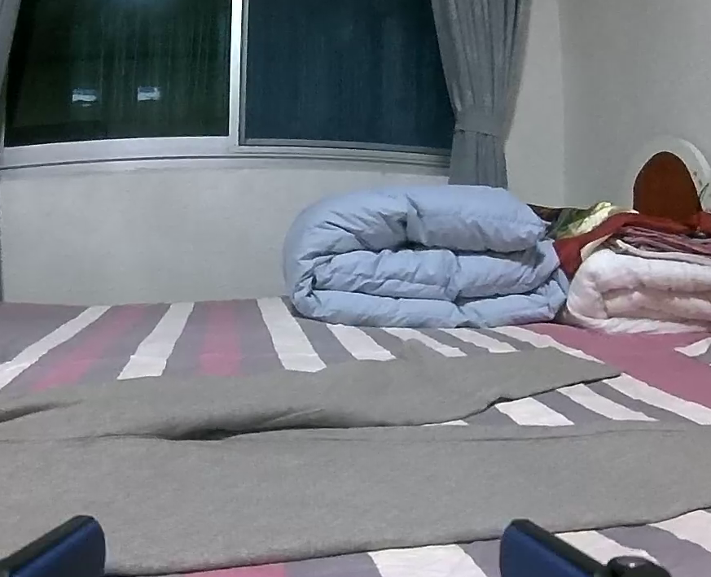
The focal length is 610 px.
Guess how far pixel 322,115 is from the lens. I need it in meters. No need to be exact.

2.1

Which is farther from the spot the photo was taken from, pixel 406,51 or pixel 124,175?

pixel 406,51

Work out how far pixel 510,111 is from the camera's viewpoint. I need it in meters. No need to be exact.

2.2

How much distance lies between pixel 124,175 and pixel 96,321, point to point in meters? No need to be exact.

0.9

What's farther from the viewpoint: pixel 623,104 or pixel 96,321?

pixel 623,104

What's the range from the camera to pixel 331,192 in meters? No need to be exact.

2.1

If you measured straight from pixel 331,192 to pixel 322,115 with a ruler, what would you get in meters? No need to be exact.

0.3

